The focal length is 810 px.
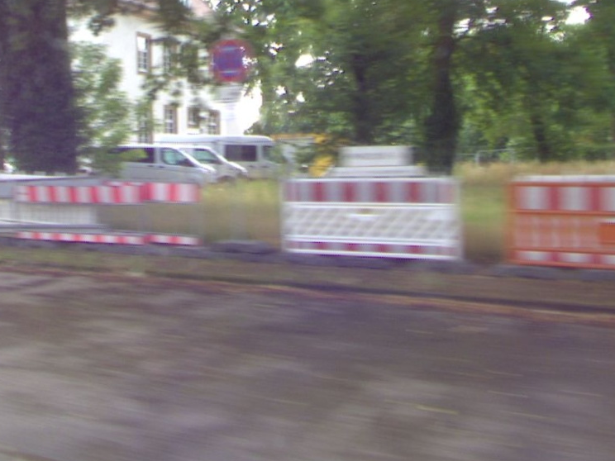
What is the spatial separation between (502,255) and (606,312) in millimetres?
2172

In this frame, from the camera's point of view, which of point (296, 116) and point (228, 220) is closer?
point (228, 220)

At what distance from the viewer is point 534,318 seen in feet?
26.8

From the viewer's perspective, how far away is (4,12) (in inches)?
618

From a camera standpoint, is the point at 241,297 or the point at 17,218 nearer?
the point at 241,297

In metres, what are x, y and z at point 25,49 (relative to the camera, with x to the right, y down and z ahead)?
(-5.80, -3.59, 15.95)

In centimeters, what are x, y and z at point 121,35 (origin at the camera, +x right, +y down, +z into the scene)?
(-970, -989, 4140)

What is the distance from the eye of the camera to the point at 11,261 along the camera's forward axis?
36.1 feet

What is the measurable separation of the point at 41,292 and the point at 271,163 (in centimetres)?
2663

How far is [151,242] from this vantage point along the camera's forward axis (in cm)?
1204

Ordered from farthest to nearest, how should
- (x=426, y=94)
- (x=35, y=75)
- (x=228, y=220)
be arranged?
(x=426, y=94)
(x=35, y=75)
(x=228, y=220)

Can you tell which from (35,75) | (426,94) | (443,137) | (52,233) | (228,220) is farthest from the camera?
(426,94)

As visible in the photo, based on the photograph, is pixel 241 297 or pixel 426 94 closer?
pixel 241 297

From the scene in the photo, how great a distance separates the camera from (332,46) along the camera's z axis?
2879cm

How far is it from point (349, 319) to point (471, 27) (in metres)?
28.4

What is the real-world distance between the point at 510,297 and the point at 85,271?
5.20 meters

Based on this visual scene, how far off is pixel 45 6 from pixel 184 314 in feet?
35.1

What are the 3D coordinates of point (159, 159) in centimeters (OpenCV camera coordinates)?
(-537, -248, 2928)

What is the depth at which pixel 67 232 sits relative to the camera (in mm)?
12211

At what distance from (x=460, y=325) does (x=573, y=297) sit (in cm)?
165

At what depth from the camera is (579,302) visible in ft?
28.0

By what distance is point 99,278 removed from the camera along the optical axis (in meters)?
10.1

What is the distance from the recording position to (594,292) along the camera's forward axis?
8968 millimetres
